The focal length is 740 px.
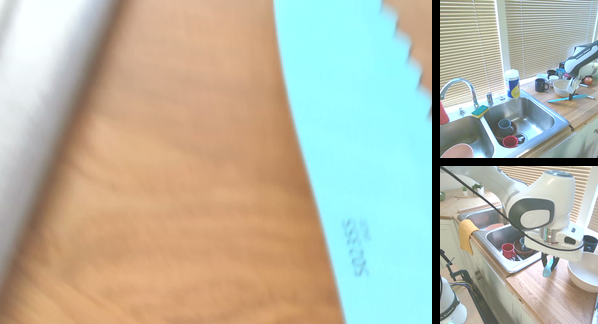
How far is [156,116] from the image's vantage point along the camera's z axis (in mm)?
227

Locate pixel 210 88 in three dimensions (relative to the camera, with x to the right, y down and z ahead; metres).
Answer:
(-0.002, -0.023, 0.227)

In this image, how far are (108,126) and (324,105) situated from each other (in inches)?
2.59

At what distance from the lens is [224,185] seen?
225mm

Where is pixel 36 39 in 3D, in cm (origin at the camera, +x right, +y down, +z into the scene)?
(-5.3, -3.6, 22.6)

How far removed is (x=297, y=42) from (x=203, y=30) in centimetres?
3.0

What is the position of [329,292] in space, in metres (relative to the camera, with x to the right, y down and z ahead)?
(0.034, 0.039, 0.222)

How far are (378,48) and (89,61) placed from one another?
86 millimetres

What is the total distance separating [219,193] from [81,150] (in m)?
0.043

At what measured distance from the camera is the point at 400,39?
224 mm

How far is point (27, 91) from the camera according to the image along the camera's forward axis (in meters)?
0.225

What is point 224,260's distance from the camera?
8.80 inches

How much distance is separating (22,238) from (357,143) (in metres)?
0.102

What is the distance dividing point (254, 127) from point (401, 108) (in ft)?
0.146

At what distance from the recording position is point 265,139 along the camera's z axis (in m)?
0.225

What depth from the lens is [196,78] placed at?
227 millimetres

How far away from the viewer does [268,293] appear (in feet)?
0.730

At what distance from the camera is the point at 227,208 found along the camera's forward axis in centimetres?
22.4
